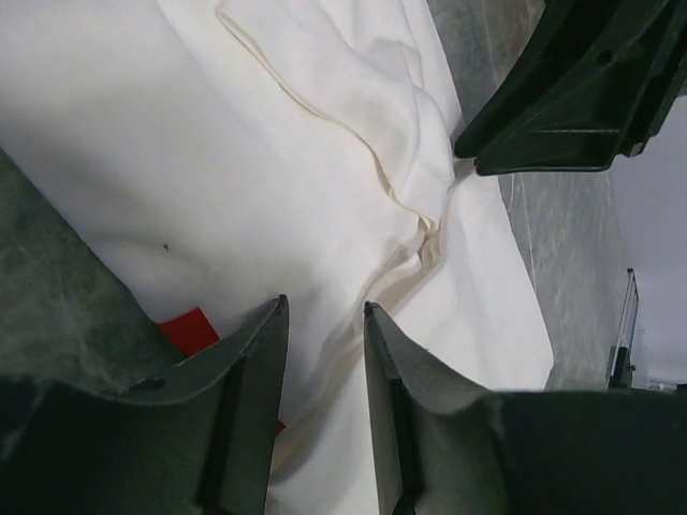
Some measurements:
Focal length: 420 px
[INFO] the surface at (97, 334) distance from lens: 4.6 inches
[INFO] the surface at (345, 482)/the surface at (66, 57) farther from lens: The surface at (345, 482)
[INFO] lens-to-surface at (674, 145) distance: 25.0 inches
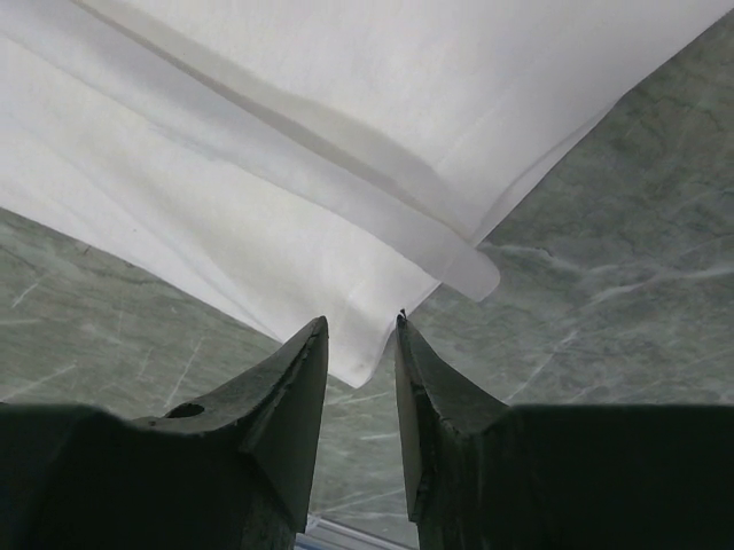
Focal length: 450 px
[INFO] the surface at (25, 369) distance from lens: 11.1 inches
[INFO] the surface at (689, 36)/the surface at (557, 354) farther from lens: The surface at (557, 354)
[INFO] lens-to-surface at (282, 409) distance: 3.2 inches
